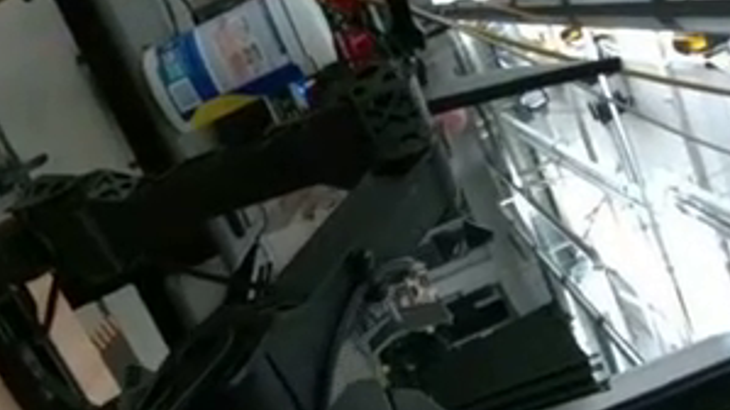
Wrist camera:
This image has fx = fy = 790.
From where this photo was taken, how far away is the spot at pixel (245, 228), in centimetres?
104.3

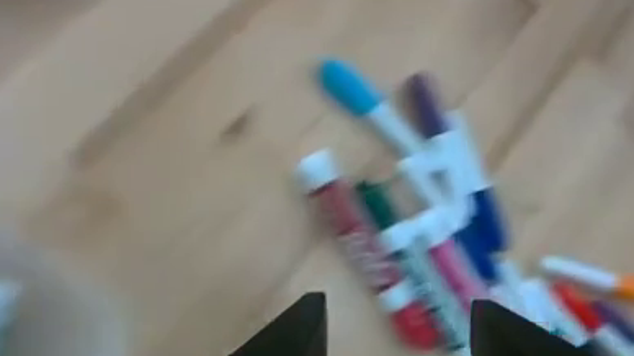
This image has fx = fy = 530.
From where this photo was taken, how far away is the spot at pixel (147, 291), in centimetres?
25.2

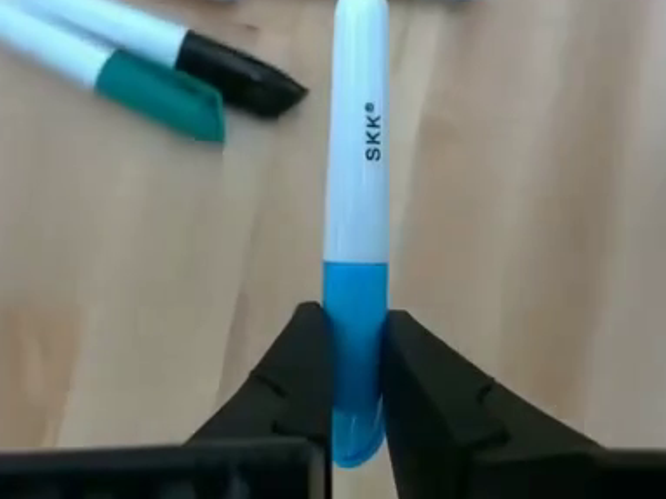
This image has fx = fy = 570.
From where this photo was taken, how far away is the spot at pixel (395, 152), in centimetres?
17.4

